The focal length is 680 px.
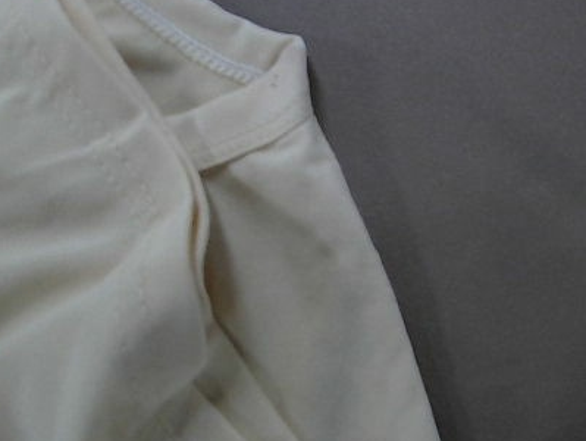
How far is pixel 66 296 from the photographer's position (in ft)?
0.592

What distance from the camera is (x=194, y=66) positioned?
18.3 centimetres

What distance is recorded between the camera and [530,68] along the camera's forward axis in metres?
0.164

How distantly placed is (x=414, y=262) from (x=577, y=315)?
0.130 feet

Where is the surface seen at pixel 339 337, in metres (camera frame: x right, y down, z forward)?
(0.012, 0.028, 0.166)

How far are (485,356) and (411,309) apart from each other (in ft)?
0.067

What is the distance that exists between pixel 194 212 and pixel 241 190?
0.043 ft

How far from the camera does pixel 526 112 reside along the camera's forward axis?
0.534 feet

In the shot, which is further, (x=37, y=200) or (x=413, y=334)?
(x=37, y=200)

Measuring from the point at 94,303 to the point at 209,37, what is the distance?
76 mm

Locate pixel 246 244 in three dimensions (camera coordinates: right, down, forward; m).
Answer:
(-0.012, 0.006, 0.174)

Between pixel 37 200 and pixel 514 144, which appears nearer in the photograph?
pixel 514 144

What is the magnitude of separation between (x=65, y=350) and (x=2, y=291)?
0.076 feet

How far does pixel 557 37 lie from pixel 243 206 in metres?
0.090

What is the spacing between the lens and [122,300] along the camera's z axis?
0.583 feet

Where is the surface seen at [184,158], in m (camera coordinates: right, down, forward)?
(-0.028, -0.016, 0.178)

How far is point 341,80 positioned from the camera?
0.175m

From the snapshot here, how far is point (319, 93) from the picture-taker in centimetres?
17.6

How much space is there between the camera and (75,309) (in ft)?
0.590

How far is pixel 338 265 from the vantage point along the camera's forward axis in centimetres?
16.8
